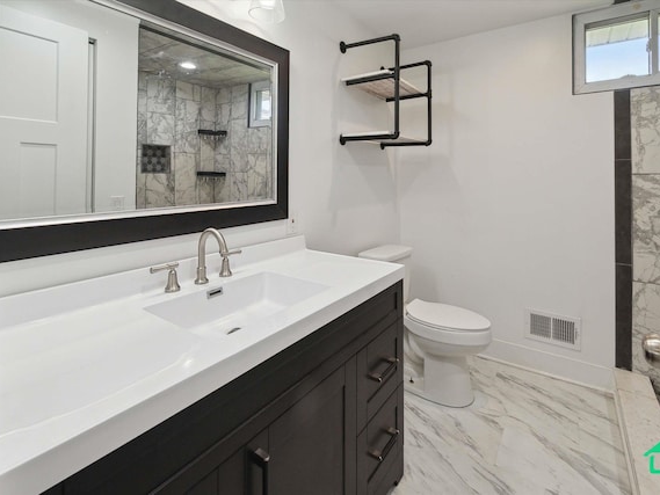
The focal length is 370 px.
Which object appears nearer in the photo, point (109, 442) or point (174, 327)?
point (109, 442)

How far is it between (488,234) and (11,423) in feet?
8.65

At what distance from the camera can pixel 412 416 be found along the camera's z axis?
2.04 meters

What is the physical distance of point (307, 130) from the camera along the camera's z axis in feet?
6.41

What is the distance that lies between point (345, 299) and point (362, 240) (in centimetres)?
137

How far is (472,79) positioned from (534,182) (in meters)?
0.83

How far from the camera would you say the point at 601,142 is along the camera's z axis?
87.1 inches

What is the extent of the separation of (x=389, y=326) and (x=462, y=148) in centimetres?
175

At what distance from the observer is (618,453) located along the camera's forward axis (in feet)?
5.69

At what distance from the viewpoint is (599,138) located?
2.22 meters

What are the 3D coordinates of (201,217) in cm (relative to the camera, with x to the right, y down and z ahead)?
(-49, -11, 141)

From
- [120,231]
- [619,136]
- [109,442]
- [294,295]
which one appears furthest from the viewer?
[619,136]

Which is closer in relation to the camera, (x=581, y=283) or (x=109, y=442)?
(x=109, y=442)

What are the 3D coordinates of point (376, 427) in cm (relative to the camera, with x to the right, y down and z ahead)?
(17, 65, 135)

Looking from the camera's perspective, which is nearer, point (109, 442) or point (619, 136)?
point (109, 442)

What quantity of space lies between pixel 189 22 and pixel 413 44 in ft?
6.36

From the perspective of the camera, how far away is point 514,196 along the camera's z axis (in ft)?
8.23

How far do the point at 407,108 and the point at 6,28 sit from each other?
2.45 meters

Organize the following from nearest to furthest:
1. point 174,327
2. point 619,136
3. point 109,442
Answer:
point 109,442 → point 174,327 → point 619,136

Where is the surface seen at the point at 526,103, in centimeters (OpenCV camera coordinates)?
(127, -93, 241)

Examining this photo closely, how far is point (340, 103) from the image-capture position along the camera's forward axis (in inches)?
86.4

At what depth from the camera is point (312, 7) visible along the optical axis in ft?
6.40

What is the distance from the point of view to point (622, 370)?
2244mm
